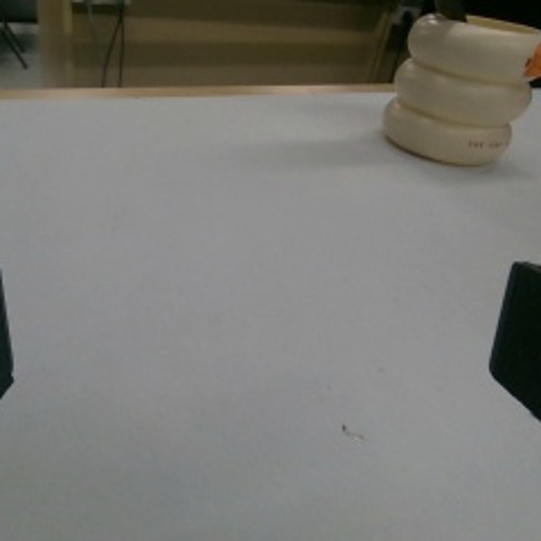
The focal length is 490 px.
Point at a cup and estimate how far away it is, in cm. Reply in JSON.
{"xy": [474, 61], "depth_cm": 34.9}
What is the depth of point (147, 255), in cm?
24.4
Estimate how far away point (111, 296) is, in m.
0.216
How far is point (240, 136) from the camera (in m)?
0.400
